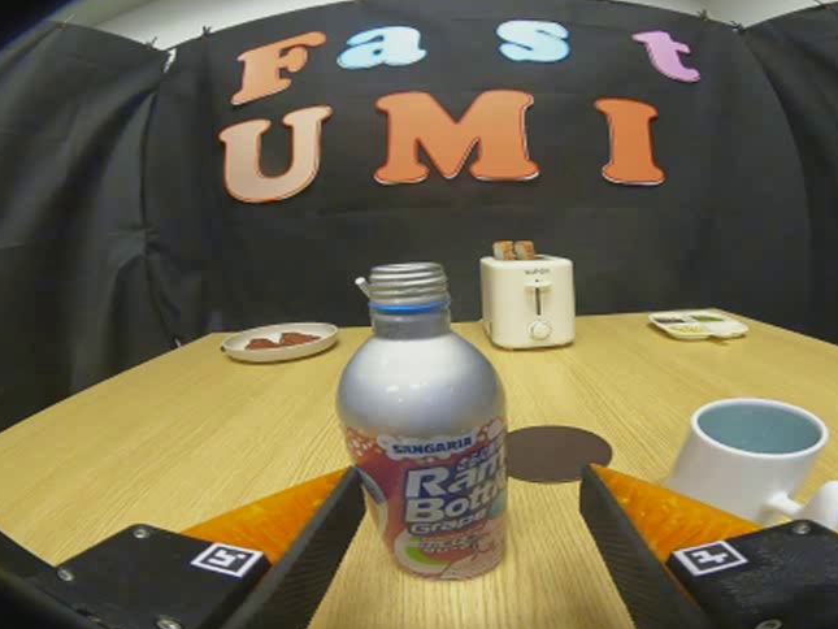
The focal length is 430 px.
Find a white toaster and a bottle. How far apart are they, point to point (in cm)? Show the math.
White toaster: pixel (529, 298), depth ≈ 59.8 cm
Bottle: pixel (426, 428), depth ≈ 13.7 cm
Gap in the image plane ≈ 14.1 cm
Depth gap = 59.8 - 13.7 = 46.1 cm
Straight-line distance = sqrt(gap in the image plane^2 + depth gap^2) = sqrt(14.1^2 + 46.1^2) = 48.2 cm
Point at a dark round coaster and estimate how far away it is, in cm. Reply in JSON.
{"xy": [556, 451], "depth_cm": 29.7}
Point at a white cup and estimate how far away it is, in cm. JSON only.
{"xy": [749, 463], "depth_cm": 12.7}
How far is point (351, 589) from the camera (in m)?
0.166
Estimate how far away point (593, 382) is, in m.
0.436
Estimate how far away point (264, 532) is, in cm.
9.4
